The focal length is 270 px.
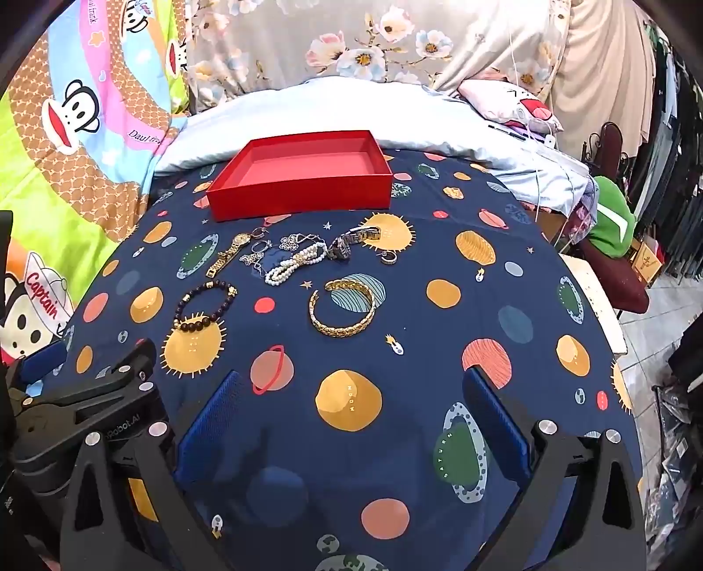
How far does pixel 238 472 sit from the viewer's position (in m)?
0.144

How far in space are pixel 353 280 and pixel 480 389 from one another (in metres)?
0.181

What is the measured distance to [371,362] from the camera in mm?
204

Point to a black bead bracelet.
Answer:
(203, 306)

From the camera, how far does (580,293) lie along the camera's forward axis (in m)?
0.250

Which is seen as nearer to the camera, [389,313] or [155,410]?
[155,410]

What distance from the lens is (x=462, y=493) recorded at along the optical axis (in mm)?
135

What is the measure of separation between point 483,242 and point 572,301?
13.3cm

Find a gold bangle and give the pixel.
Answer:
(343,312)

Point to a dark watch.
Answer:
(352, 238)

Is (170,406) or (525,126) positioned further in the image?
(525,126)

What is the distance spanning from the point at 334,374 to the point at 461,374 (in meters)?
0.098

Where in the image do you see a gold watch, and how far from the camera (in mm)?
(229,254), 284 mm

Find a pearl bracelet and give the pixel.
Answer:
[295, 262]

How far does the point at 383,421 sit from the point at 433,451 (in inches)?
1.62

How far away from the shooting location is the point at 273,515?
12.6 cm

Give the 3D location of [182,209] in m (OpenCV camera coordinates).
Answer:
(-0.284, -0.143, 0.372)

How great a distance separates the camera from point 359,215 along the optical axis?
32.9 cm

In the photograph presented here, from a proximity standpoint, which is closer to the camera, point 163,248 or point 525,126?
point 163,248

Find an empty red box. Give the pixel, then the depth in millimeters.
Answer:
(303, 193), 314 millimeters

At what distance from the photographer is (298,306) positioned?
240 mm

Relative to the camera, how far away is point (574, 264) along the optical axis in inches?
26.47

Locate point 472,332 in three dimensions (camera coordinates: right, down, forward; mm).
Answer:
(104, 32, 220)
